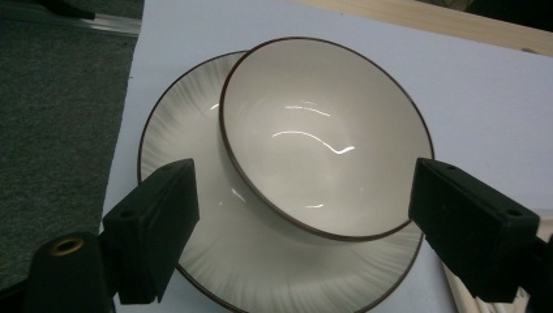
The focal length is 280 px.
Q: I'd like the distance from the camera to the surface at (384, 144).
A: I'd say 176 mm.
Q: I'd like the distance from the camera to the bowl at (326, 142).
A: I'd say 201 mm.
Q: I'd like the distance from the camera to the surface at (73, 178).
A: I'd say 767 mm.
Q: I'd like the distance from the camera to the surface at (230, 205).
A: I'd say 180 mm.
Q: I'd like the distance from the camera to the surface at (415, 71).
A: I'd say 303 mm.
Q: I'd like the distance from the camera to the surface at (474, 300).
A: I'd say 195 mm.
